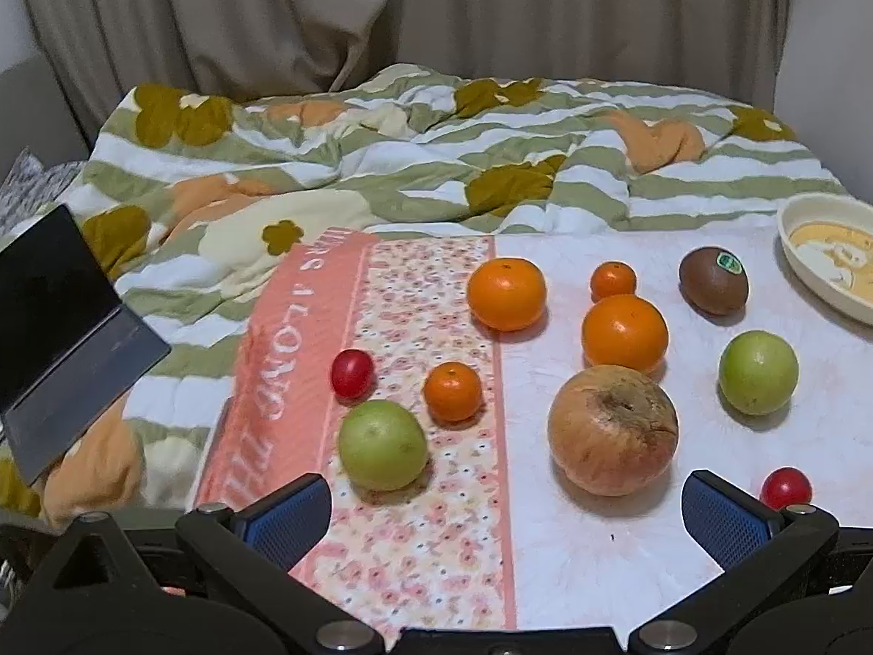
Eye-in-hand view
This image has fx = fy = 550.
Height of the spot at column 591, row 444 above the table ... 5.1 centimeters.
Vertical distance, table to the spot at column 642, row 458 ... 4.9 centimeters.
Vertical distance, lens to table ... 27.9 centimeters.
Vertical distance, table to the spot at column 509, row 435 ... 0.0 centimeters.
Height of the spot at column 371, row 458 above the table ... 3.5 centimeters.
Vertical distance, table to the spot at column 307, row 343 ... 0.0 centimeters.
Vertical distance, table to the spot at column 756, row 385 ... 3.6 centimeters.
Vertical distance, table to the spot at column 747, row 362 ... 4.2 centimeters.
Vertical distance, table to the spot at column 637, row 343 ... 3.6 centimeters.
